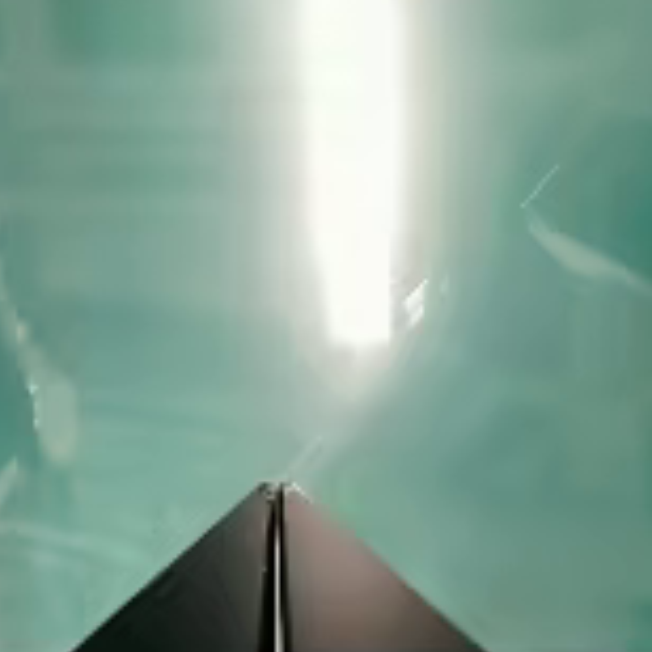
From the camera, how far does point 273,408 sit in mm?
298

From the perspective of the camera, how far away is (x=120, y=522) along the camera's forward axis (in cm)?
33.6

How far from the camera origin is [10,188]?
11.87 inches

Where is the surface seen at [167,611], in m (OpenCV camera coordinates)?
(-0.019, 0.035, 0.116)

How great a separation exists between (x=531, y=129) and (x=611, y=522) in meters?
0.11

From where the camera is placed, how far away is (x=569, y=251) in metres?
0.25

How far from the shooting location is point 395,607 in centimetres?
11.8

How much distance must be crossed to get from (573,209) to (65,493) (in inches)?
7.90

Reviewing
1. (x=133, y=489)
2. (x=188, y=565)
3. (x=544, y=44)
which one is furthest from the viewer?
(x=133, y=489)

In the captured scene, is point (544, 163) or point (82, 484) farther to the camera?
point (82, 484)

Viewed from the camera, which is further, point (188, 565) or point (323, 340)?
point (323, 340)

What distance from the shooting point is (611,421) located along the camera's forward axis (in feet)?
0.87

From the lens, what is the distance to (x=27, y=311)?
31.7cm

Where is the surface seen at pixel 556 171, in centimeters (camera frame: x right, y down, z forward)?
(5.6, -3.8, 24.5)

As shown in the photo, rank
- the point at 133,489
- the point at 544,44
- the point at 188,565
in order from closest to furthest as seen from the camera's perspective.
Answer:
the point at 188,565
the point at 544,44
the point at 133,489

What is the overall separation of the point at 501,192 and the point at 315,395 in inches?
3.24

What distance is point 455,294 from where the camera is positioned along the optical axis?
0.870ft

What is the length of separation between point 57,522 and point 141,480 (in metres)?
0.04

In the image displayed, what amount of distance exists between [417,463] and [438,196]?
80 millimetres

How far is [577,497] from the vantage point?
0.28 m

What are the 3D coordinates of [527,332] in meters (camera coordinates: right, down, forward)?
(0.053, 0.002, 0.263)

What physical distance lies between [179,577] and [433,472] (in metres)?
0.17

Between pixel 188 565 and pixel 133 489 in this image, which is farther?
pixel 133 489
